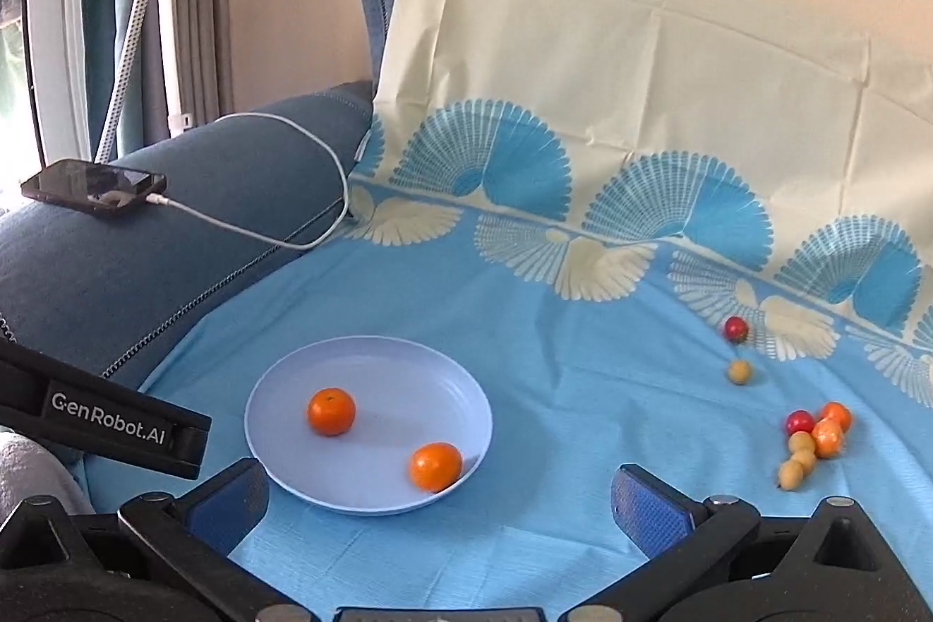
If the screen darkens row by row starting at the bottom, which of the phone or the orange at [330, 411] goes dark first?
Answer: the orange
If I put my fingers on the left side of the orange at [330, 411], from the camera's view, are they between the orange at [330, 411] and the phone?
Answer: yes
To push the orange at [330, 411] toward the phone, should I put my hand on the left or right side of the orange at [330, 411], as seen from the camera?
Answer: right
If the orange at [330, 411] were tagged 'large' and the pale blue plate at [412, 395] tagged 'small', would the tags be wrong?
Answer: yes
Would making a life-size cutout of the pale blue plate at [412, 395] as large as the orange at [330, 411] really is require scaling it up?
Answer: no
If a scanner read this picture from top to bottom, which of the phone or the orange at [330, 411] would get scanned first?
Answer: the phone
